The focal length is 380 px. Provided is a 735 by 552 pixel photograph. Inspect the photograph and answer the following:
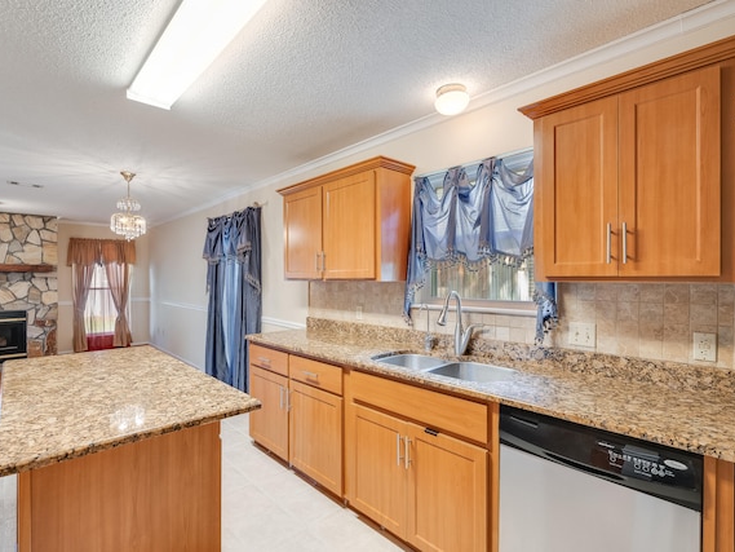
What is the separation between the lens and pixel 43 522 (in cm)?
113

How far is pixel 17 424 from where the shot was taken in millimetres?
1204

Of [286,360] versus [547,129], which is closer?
[547,129]

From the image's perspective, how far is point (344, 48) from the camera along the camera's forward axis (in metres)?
1.76

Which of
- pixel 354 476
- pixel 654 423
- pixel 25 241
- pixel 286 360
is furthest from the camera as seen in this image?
pixel 25 241

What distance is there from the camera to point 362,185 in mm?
2517

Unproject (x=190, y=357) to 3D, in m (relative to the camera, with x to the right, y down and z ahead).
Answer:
(-2.70, 1.24, 5.77)

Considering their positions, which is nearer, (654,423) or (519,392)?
(654,423)

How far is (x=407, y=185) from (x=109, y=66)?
1.76m

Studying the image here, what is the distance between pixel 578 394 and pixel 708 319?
60 cm

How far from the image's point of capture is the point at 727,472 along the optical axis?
1.09 metres

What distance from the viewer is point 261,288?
4.05m

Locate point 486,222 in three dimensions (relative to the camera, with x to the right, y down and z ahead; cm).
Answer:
(66, -30, 216)

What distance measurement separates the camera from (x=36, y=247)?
19.6ft

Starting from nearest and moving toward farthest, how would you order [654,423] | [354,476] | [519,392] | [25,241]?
[654,423] → [519,392] → [354,476] → [25,241]

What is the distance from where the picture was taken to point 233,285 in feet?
14.7

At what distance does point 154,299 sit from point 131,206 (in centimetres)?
459

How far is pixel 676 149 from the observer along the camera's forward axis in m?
1.40

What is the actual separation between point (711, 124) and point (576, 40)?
0.73 m

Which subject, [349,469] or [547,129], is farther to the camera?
[349,469]

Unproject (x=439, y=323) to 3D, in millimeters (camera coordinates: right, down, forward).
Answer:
(427, 283, 2293)

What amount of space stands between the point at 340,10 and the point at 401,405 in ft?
5.79

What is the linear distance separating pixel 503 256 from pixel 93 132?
2883 mm
